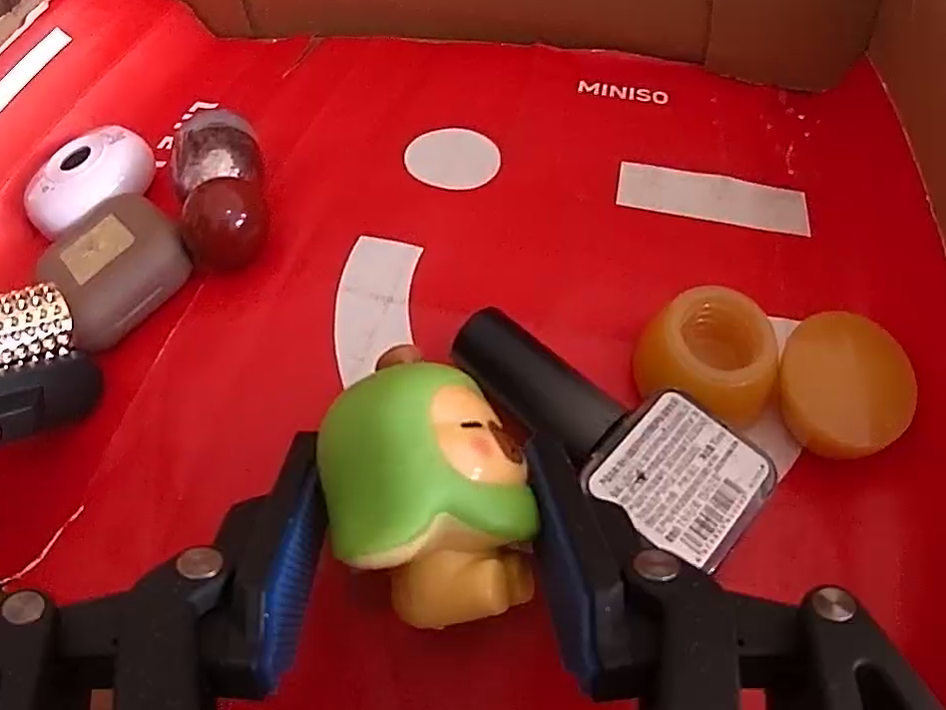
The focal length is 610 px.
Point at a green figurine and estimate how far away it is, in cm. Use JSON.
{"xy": [420, 468], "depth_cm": 9.1}
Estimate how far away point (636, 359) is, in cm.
14.0
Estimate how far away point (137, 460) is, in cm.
14.3
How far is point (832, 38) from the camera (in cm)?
18.2
